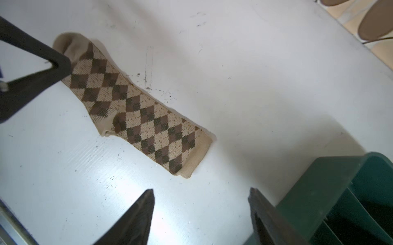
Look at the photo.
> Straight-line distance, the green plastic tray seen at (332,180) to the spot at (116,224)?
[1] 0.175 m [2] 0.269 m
[2] 0.269 m
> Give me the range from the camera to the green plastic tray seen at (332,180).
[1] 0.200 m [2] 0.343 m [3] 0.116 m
[1] 0.200 m
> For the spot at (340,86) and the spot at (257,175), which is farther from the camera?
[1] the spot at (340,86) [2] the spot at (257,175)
[1] the spot at (340,86)
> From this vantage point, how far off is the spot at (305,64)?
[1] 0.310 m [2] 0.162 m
[1] 0.310 m
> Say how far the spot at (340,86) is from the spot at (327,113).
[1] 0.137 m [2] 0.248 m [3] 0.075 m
[3] 0.075 m
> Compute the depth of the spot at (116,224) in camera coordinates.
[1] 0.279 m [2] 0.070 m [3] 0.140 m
[2] 0.070 m
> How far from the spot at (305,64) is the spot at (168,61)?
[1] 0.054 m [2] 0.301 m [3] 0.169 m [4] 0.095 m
[2] 0.301 m
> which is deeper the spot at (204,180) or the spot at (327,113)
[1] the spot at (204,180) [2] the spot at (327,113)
[2] the spot at (327,113)
